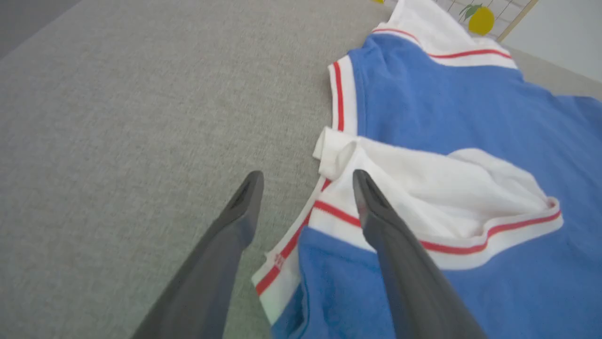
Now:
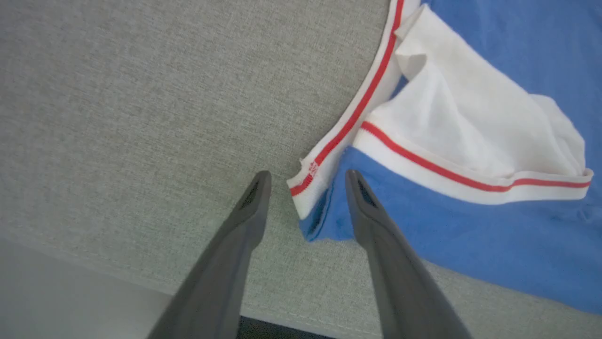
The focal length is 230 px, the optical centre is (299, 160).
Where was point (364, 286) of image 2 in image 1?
out of view
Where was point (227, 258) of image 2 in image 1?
on the gripper
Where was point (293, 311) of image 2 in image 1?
out of view
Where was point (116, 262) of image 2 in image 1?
out of view
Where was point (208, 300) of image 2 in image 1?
on the gripper
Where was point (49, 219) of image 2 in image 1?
out of view
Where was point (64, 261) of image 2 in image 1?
out of view
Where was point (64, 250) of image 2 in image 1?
out of view
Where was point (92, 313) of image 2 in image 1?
out of view
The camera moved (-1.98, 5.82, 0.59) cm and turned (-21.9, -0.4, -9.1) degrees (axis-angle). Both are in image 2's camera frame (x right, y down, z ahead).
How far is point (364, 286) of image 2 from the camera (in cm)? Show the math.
In image 1: out of view, so can't triangulate
Depth by eye ≈ 14.2 cm
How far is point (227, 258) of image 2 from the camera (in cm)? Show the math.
In image 1: it moves with the camera, so can't triangulate
Depth by eye ≈ 6.7 cm
